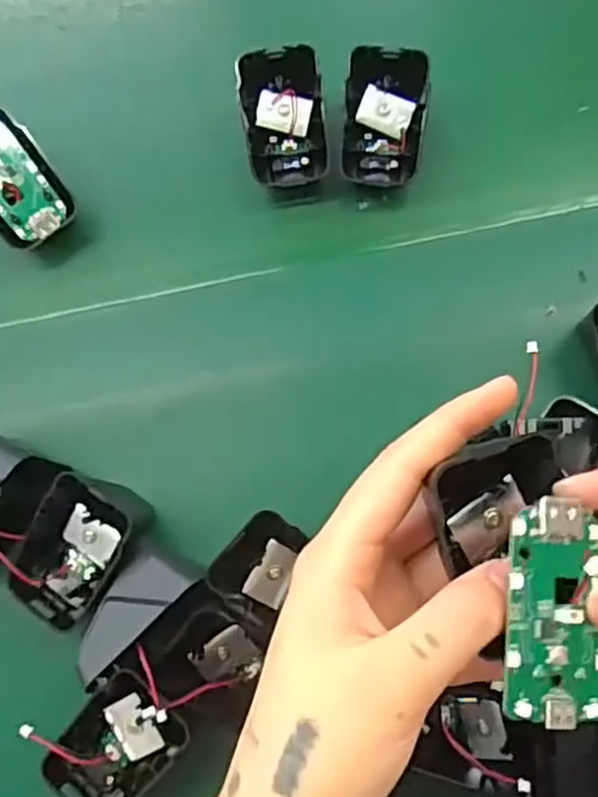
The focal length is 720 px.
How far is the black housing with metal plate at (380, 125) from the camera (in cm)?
39.2
